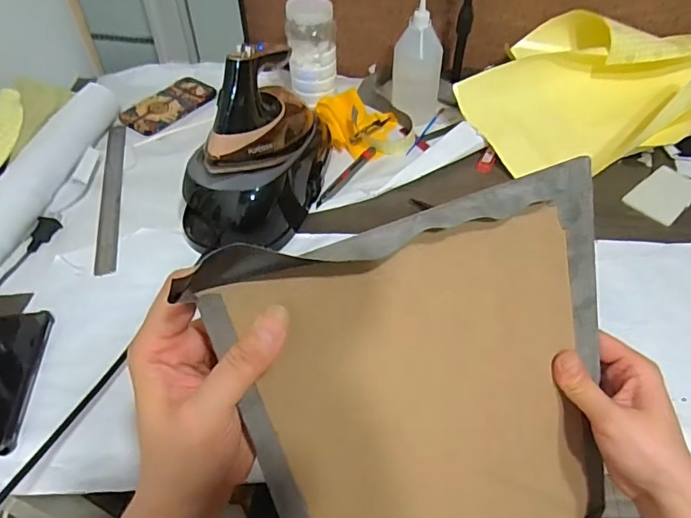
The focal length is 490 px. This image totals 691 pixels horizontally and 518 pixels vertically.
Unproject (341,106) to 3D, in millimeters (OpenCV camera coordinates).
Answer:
(-5, -248, 818)

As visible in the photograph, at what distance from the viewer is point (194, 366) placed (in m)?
0.26

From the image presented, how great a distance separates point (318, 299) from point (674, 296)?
554 mm

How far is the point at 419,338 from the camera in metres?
0.29

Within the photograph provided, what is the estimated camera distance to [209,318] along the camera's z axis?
0.24 meters

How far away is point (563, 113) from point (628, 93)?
0.441 feet

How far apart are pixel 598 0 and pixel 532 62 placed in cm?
20.3

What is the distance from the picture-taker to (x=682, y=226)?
0.67 metres

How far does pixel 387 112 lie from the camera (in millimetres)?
872

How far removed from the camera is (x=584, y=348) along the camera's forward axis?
0.35 meters

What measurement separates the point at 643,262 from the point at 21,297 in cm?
79.5

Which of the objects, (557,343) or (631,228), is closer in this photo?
(557,343)

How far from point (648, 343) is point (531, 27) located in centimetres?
58.8

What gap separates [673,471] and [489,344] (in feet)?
0.47

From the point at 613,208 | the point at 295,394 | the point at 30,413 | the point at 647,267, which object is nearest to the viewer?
the point at 295,394

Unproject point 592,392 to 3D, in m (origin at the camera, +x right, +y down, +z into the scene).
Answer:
(0.169, 0.092, 0.327)

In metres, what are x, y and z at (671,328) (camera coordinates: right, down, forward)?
(0.396, 0.084, 0.576)

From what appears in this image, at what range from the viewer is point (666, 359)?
547mm

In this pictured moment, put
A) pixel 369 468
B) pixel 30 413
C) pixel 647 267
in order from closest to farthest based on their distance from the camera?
1. pixel 369 468
2. pixel 30 413
3. pixel 647 267

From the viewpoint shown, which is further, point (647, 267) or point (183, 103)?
point (183, 103)

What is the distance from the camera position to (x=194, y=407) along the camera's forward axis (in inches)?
8.92

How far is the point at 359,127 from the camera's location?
81.6 centimetres

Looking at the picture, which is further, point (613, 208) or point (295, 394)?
point (613, 208)
